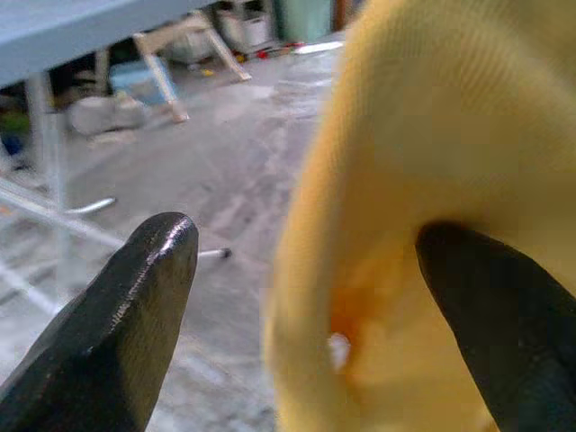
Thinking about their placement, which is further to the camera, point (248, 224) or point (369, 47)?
point (248, 224)

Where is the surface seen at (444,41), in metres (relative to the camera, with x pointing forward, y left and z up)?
(0.065, -0.027, 0.031)

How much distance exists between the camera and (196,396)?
2.739 feet

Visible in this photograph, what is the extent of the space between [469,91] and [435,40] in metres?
0.013

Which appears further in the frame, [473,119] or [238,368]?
[238,368]

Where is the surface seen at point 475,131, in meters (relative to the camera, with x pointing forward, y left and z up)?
(0.077, -0.038, 0.018)

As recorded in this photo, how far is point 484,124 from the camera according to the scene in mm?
76

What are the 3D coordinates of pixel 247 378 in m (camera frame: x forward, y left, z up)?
(0.854, 0.107, -0.380)

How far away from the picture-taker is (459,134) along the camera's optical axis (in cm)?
7.8

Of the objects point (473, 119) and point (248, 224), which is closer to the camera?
point (473, 119)

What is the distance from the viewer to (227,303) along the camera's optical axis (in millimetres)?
973

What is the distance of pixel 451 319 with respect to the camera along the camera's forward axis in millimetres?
83

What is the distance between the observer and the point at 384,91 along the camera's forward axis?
0.069 meters

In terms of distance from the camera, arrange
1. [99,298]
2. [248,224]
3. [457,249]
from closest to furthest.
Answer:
[99,298] < [457,249] < [248,224]

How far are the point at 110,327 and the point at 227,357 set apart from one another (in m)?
0.899

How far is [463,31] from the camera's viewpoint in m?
0.065

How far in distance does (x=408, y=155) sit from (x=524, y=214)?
36 mm

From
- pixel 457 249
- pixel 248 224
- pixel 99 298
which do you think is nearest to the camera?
pixel 99 298

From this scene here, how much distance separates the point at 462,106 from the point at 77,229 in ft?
2.821

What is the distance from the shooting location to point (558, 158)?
0.082 meters

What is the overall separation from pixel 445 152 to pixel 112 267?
0.241 ft

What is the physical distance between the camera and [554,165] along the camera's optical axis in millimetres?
82

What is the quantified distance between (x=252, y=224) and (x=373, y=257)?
1070 mm
